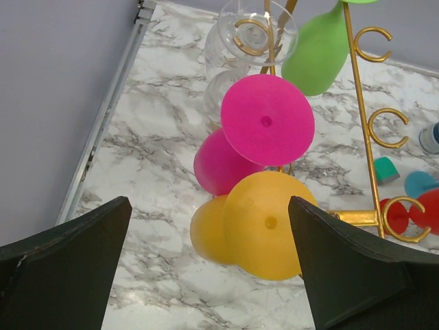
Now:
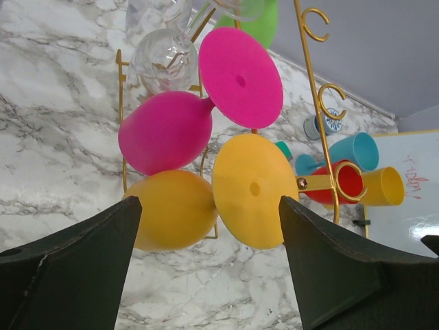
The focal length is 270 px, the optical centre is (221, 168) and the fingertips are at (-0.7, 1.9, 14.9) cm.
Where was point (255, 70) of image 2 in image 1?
[284, 109]
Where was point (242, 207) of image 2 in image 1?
[253, 239]
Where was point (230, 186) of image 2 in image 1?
[242, 219]
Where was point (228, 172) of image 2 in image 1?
[242, 206]
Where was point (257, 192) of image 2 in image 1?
[273, 226]
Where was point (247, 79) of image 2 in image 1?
[274, 118]
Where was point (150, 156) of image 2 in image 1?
[212, 181]
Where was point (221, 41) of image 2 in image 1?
[246, 89]
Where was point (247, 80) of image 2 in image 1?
[274, 120]
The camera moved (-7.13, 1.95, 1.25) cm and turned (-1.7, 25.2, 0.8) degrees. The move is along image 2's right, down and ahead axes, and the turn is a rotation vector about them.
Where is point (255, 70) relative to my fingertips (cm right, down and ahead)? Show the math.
In image 1: (284, 109)
Lens distortion: small
Corrected for the turn = (284, 109) rotated by (1.7, -25.2, -0.8) degrees = (162, 101)
Parallax in x = 162 − 255 = -93 px
Pixels from centre = 162 − 221 = -59 px
Depth = (focal length × move right − pixels from centre × move ahead) ÷ parallax = (270 × (-7.13) − (-59) × 1.25) ÷ (-93) = (-1925.1 − (-73.75)) ÷ (-93) = -1851.35 ÷ (-93) = 19.9 cm
Right of the camera = (x − centre x) × depth ÷ focal length = (255 − 221) × 19.9 ÷ 270 = 2.5 cm
Down from the camera = (y − centre y) × depth ÷ focal length = (70 − 168) × 19.9 ÷ 270 = -7.2 cm
Offset = (right, down, depth) − fingertips = (2.5, -7.2, 19.9) − (-0.7, 1.9, 14.9) = (3.2, -9.1, 5.0) cm
Would closing now pinch that exact spot? no
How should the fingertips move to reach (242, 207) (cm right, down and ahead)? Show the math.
In image 1: (253, 239)
Lens distortion: small
Corrected for the turn = (253, 239) rotated by (1.7, -25.2, -0.8) degrees = (132, 234)
Parallax in x = 132 − 242 = -110 px
Pixels from centre = 132 − 221 = -89 px
Depth = (focal length × move right − pixels from centre × move ahead) ÷ parallax = (270 × (-7.13) − (-89) × 1.25) ÷ (-110) = (-1925.1 − (-111.25)) ÷ (-110) = -1813.85 ÷ (-110) = 16.5 cm
Right of the camera = (x − centre x) × depth ÷ focal length = (242 − 221) × 16.5 ÷ 270 = 1.3 cm
Down from the camera = (y − centre y) × depth ÷ focal length = (207 − 168) × 16.5 ÷ 270 = 2.4 cm
Offset = (right, down, depth) − fingertips = (1.3, 2.4, 16.5) − (-0.7, 1.9, 14.9) = (2.0, 0.5, 1.6) cm
Would closing now pinch that exact spot? maybe
